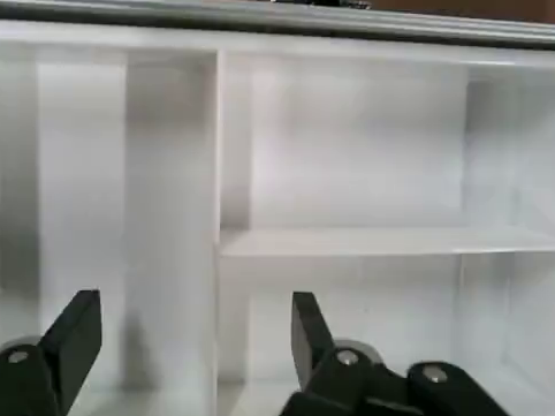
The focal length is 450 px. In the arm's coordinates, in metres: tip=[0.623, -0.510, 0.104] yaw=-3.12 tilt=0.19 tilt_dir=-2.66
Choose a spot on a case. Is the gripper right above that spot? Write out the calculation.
Case: at (198, 159)
Going straight down, the gripper lands at: (192, 289)
Offset right in the image ≈ 0.002 m
Offset up in the image ≈ 0.052 m
Image right, in the arm's axes = (cos(yaw), sin(yaw)) = (cos(-3.12), sin(-3.12)) = (-1.000, -0.022)
Image up, in the arm's axes = (-sin(yaw), cos(yaw)) = (0.022, -1.000)
Move = offset right × image right + offset up × image up = 0.002 × (-1.000, -0.022) + 0.052 × (0.022, -1.000) = (-0.001, -0.052) m
Target = tip + move = (0.623, -0.510) + (-0.001, -0.052) = (0.622, -0.562) m
Length of the move = √((-0.001)² + (-0.052)²) = 0.052 m
Lined up (within 0.02 m)? 0.052 ≥ 0.02, so no
